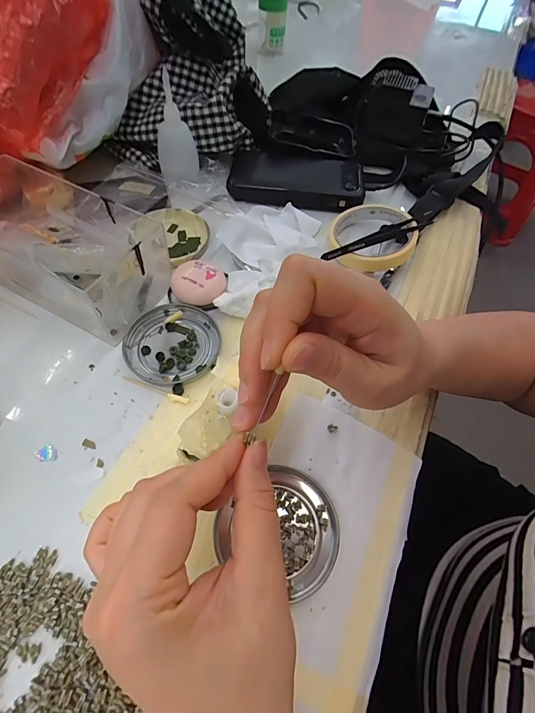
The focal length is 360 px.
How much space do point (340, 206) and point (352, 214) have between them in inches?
0.88

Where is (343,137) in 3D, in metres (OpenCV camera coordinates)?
(0.097, -0.281, 0.455)

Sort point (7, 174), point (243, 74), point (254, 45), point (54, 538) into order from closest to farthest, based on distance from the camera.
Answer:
point (54, 538) < point (7, 174) < point (243, 74) < point (254, 45)

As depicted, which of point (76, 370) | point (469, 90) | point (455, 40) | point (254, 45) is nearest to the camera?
point (76, 370)

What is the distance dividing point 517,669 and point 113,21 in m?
0.589

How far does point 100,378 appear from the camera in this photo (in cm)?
28.8

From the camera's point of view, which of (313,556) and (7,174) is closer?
(313,556)

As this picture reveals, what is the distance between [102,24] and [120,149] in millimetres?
114

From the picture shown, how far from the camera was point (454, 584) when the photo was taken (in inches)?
12.03

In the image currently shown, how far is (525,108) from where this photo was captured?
1.304 meters

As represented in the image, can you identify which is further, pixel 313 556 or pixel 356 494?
pixel 356 494

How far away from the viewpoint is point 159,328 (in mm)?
316

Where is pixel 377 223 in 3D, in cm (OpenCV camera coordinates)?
(12.5, -15.2, 40.4)

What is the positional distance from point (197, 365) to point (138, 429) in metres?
0.068

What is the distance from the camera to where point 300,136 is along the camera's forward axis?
0.458 m

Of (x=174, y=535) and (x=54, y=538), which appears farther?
(x=54, y=538)

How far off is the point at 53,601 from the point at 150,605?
0.138 meters

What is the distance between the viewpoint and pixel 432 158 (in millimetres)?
449

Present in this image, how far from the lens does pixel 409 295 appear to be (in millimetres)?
345

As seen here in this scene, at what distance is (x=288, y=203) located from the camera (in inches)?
15.74

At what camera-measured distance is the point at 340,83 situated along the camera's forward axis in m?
0.489

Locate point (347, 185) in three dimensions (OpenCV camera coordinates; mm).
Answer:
(91, -194, 404)

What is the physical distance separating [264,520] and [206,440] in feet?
0.307
